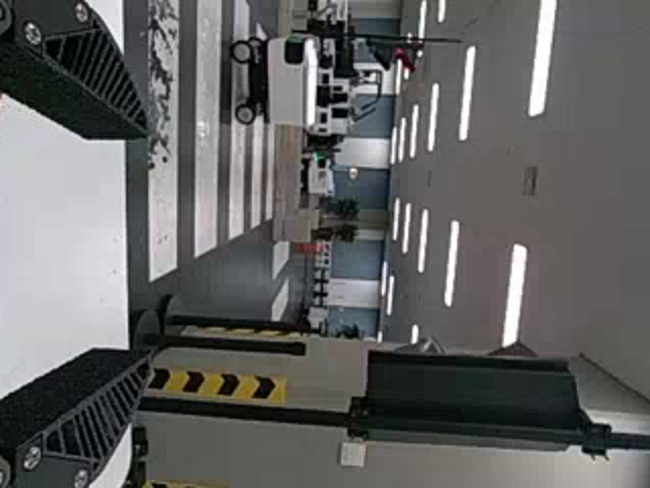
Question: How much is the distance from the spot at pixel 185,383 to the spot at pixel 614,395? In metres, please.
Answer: About 2.29 metres.

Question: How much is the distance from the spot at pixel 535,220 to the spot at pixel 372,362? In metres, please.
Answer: About 2.82 metres.

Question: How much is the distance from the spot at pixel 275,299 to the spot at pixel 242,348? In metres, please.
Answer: About 5.09 metres.

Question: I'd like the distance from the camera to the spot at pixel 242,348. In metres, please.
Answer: Around 2.27 metres.

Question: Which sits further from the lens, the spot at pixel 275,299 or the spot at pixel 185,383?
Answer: The more distant is the spot at pixel 275,299.

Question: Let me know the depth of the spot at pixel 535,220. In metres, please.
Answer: I'd estimate 3.82 metres.

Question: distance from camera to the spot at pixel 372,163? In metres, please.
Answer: Its depth is about 12.29 metres.

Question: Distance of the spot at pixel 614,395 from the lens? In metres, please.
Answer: It's about 2.40 metres away.

